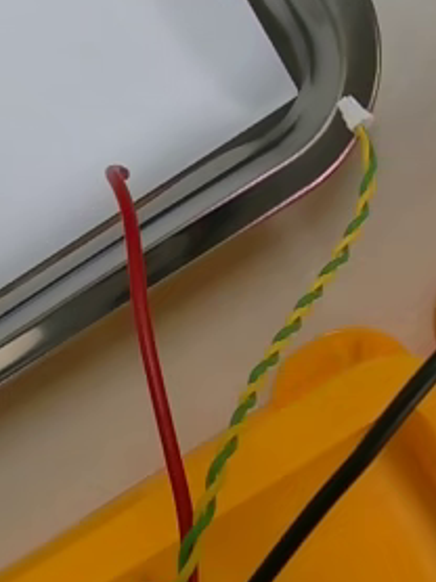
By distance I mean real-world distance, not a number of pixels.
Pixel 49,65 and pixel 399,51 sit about 11 cm from each other.
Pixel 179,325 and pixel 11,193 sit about 7 cm from each other.
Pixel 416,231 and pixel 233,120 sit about 7 cm from each other.
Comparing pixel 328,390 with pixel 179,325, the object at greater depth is pixel 179,325.
